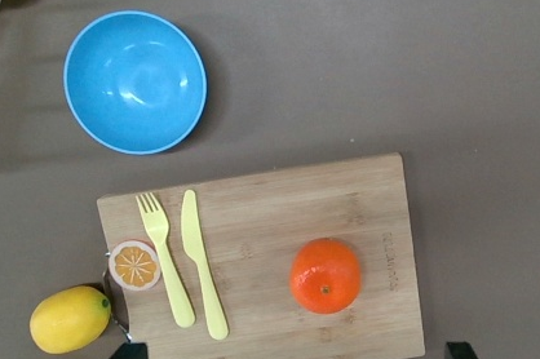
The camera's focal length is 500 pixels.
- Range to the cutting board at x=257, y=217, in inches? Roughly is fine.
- It's roughly 21 in from the lens.
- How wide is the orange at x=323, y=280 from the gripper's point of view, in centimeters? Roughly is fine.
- About 7 cm.
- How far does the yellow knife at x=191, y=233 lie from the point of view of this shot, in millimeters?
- It's 538 mm away.
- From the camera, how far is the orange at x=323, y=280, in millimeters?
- Depth: 493 mm.
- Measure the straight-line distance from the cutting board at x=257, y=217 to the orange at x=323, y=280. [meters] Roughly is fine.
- Straight line: 0.10 m.
